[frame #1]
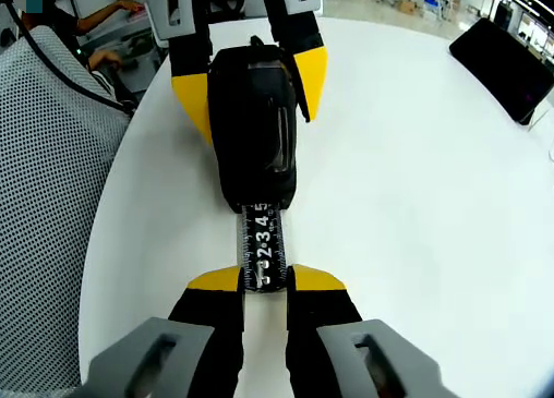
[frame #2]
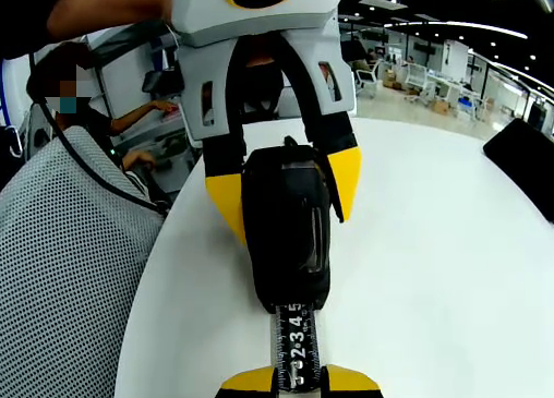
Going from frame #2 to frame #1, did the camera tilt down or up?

down

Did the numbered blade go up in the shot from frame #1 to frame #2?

no

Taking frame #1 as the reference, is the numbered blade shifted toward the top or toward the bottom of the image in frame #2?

toward the bottom

